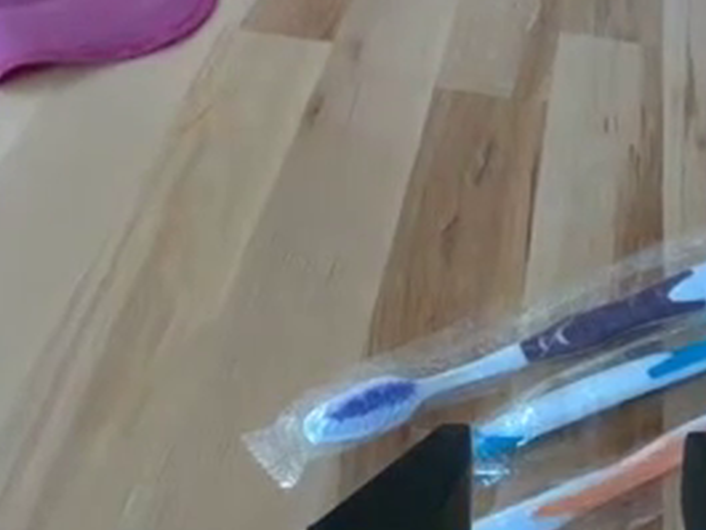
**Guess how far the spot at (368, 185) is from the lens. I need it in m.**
0.299

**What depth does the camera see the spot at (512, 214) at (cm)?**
28.7

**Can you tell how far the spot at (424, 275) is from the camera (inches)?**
10.7

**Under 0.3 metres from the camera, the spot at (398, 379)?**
yes

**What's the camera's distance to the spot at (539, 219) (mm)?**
285

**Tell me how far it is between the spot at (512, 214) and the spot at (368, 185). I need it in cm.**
5.0

